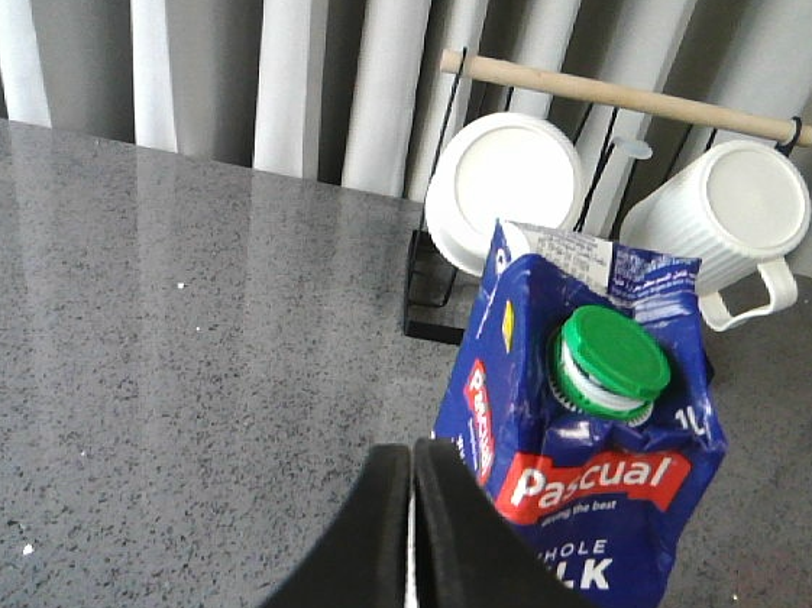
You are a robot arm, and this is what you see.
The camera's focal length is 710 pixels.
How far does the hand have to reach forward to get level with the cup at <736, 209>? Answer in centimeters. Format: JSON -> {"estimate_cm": 30.8}
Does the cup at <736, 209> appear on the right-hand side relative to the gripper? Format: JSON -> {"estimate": true}
